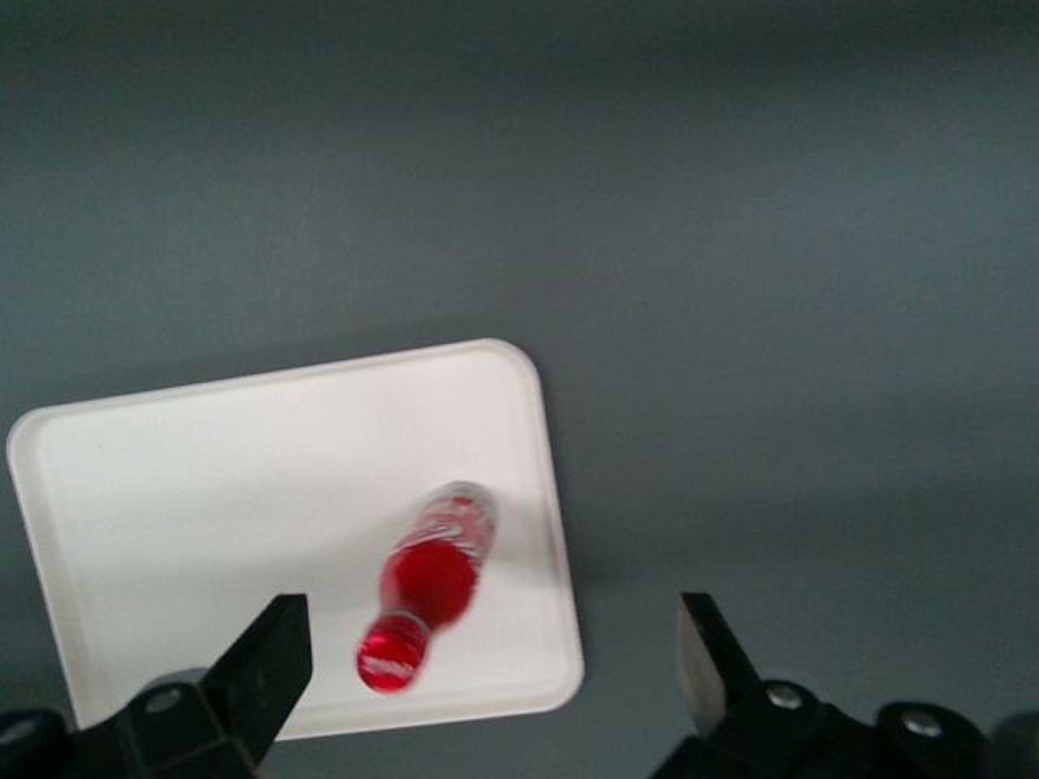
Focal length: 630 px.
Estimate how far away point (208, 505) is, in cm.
41.8
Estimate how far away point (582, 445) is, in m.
0.408
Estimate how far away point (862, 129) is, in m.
0.380
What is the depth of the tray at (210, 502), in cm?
42.8
